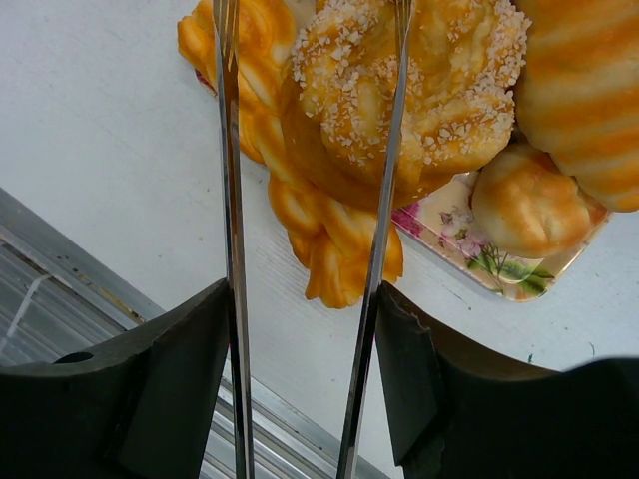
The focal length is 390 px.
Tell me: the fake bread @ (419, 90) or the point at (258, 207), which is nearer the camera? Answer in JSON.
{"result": "fake bread @ (419, 90)"}
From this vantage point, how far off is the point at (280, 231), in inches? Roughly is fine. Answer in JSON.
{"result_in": 12}
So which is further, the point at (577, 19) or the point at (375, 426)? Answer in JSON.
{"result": "point at (375, 426)"}
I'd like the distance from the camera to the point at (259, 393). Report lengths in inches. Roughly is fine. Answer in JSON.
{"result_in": 13}
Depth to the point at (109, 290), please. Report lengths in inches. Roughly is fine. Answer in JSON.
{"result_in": 13}
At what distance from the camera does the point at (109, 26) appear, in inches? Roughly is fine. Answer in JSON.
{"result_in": 11}
